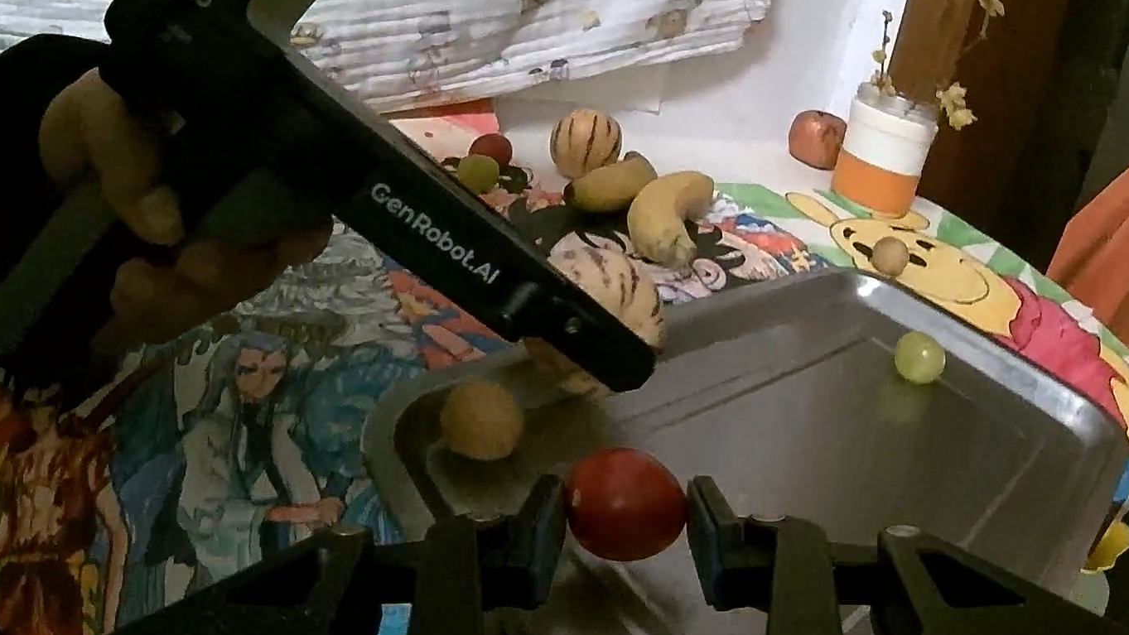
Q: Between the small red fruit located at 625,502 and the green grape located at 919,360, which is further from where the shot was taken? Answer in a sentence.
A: Checking the green grape located at 919,360 against the small red fruit located at 625,502, the farther from the camera turns out to be the green grape.
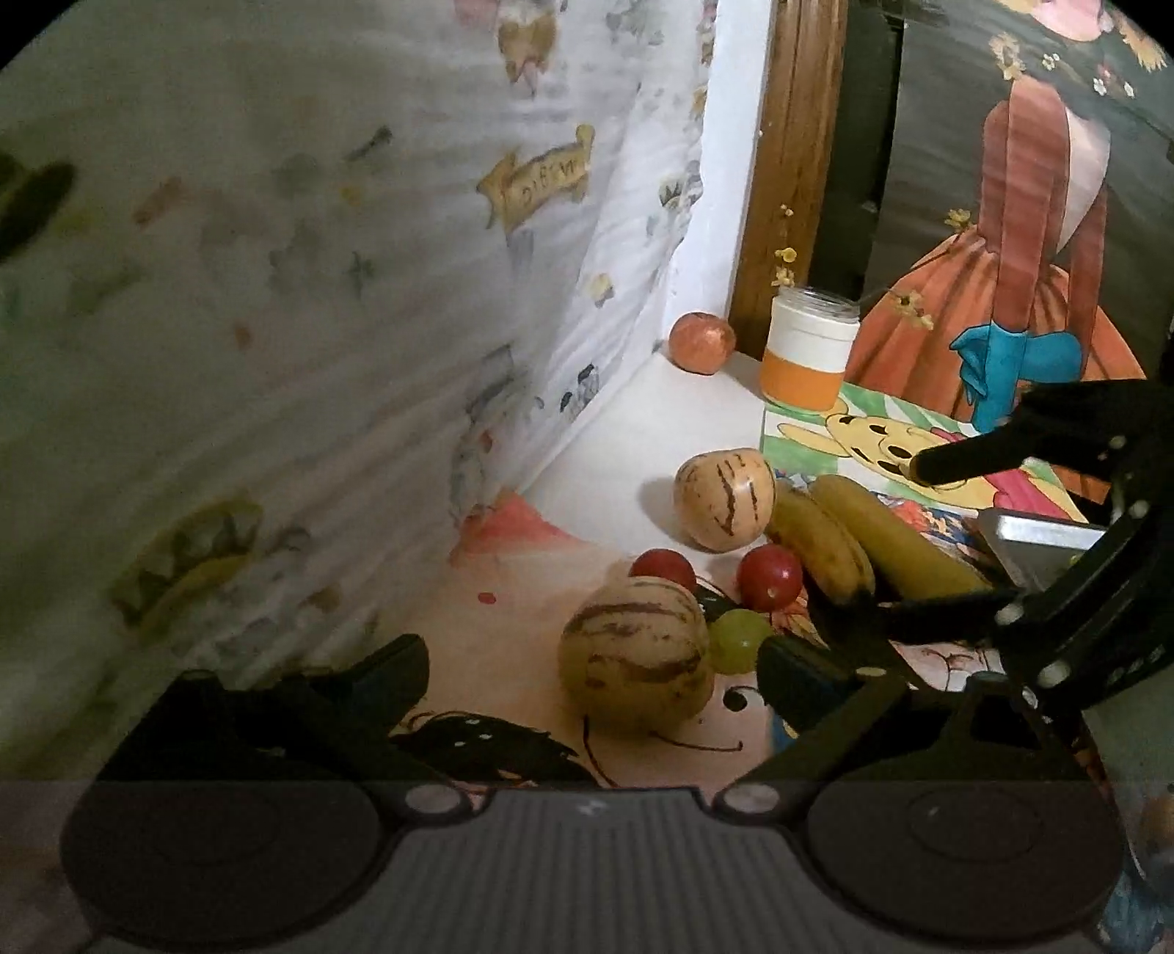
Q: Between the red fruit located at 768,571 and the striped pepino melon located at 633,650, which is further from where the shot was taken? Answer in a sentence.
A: Checking the striped pepino melon located at 633,650 against the red fruit located at 768,571, the farther from the camera turns out to be the red fruit.
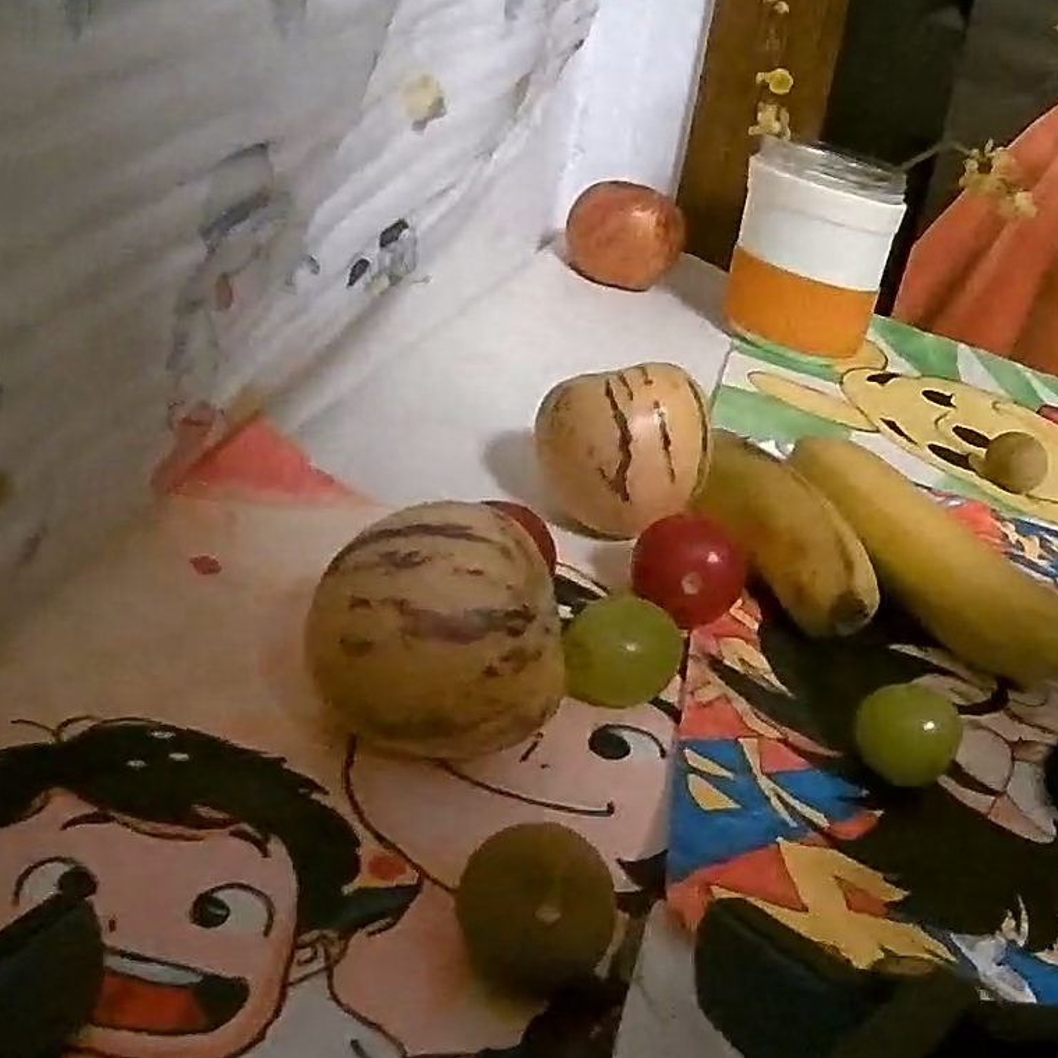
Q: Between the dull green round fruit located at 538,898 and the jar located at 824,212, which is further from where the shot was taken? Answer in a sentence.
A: Checking the jar located at 824,212 against the dull green round fruit located at 538,898, the farther from the camera turns out to be the jar.
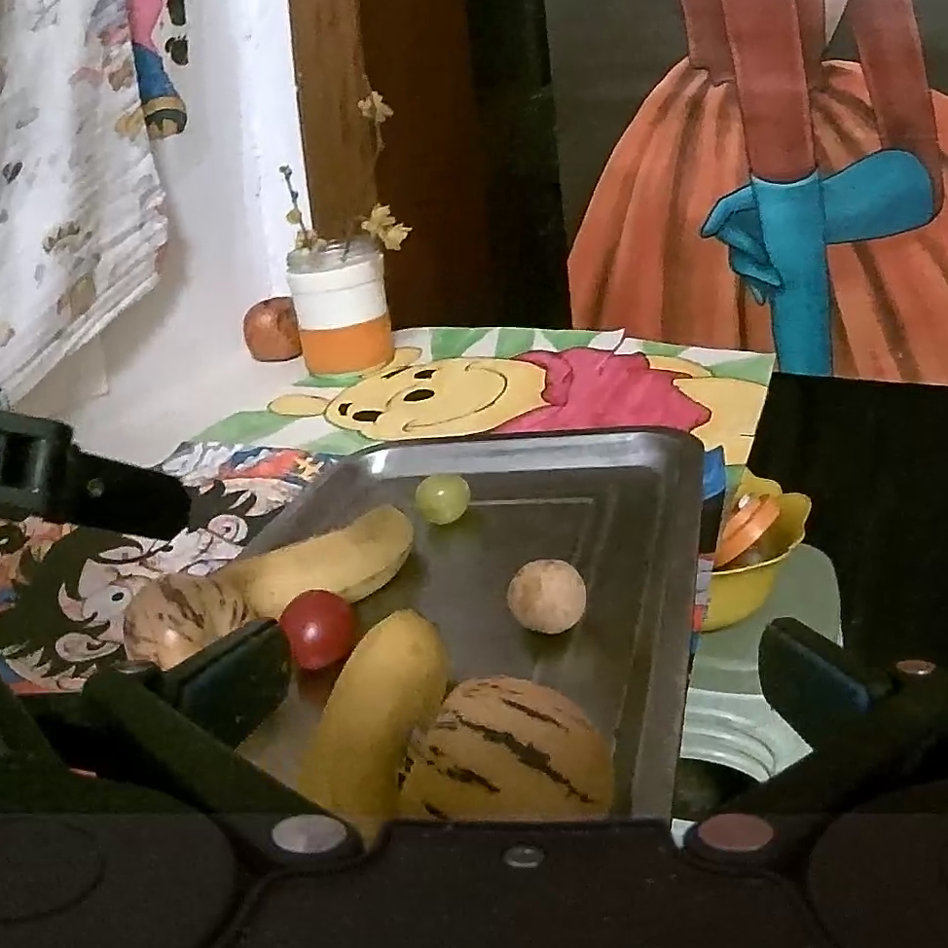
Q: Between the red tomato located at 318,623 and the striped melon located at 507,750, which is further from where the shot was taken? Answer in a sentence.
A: Checking the striped melon located at 507,750 against the red tomato located at 318,623, the farther from the camera turns out to be the red tomato.
